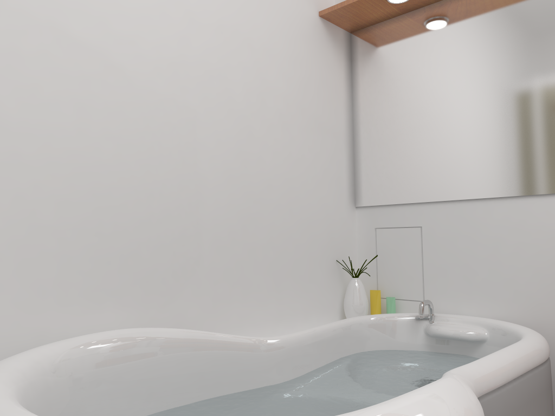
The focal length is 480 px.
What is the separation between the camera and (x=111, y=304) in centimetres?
141

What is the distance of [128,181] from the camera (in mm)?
1471

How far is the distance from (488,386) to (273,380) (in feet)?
2.08

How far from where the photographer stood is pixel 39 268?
126 centimetres

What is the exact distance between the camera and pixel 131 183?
4.85 ft

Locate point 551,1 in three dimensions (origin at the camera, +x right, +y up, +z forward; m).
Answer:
(1.04, 0.78, 1.82)

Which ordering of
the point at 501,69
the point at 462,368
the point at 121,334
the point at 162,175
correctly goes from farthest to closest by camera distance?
the point at 501,69, the point at 162,175, the point at 121,334, the point at 462,368

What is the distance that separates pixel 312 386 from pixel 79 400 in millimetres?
692

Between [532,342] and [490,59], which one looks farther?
[490,59]

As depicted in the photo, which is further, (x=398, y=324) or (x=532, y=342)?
(x=398, y=324)

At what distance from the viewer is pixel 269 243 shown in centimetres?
191

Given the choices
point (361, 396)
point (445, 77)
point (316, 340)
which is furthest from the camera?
point (445, 77)

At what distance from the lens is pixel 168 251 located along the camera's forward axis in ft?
5.13

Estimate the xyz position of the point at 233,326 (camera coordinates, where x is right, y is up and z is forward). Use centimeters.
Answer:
(-16, -43, 175)

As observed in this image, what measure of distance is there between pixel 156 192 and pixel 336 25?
1348mm

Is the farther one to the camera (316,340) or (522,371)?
(316,340)

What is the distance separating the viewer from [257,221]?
1870 millimetres

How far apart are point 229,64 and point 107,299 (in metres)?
0.96

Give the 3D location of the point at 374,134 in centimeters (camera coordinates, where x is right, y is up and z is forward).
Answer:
(47, 35, 232)

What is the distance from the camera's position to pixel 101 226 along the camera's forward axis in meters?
1.40

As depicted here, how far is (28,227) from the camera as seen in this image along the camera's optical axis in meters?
1.25

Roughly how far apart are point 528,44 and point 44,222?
1.83m

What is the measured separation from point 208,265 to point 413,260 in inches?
38.9
